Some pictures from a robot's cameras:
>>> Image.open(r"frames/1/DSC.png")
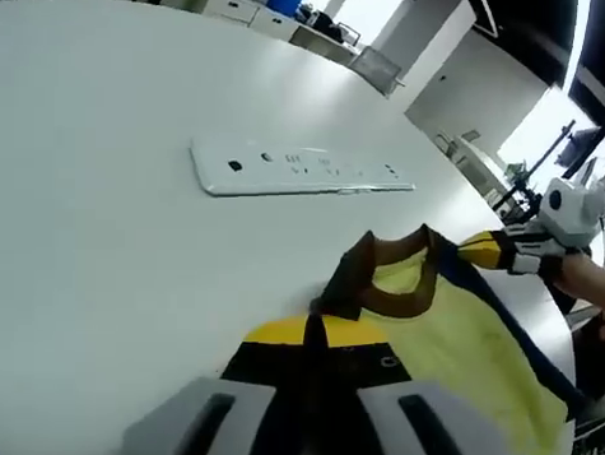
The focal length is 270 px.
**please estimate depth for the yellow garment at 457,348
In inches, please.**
6.8 in

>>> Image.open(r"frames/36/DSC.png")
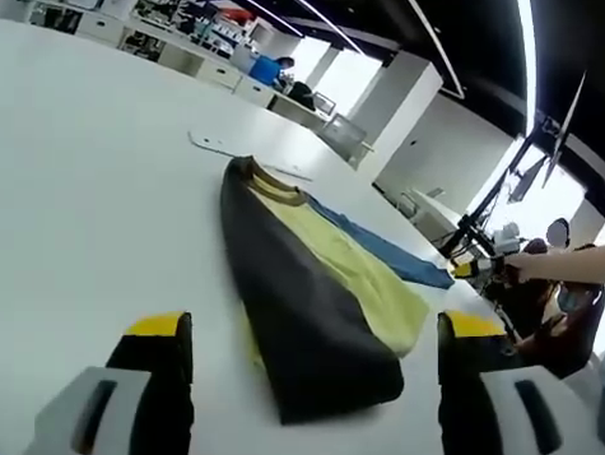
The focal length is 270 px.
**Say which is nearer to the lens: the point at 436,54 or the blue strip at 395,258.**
The blue strip at 395,258

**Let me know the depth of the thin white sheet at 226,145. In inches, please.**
18.3 in

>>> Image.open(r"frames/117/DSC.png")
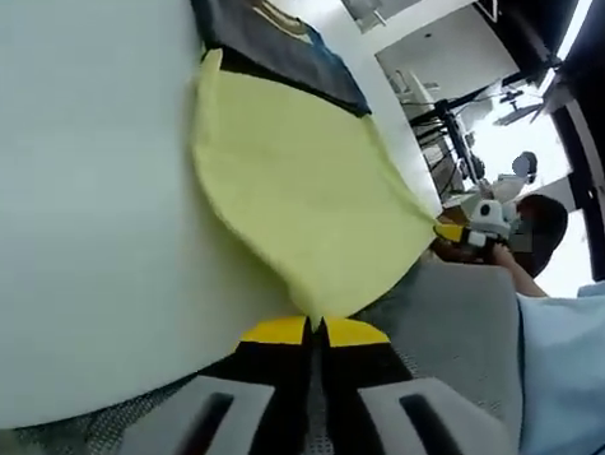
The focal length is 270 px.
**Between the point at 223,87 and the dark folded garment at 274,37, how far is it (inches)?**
5.8 in

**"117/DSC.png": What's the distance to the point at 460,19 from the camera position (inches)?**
123.6 in

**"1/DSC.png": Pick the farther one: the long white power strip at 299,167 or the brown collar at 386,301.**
The long white power strip

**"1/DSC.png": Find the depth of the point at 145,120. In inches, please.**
6.7 in

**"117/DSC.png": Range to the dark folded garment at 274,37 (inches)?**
10.7 in

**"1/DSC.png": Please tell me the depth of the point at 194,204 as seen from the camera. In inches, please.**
6.0 in

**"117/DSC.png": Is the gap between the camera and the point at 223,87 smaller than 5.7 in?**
Nope

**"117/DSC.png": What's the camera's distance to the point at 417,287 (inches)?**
11.2 in

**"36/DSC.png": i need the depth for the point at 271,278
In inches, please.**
8.8 in

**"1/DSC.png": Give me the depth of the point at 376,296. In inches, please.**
6.5 in

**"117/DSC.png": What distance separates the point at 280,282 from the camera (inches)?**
7.3 in

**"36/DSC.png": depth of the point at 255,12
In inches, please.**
197.0 in

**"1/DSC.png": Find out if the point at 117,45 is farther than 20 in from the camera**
Nope

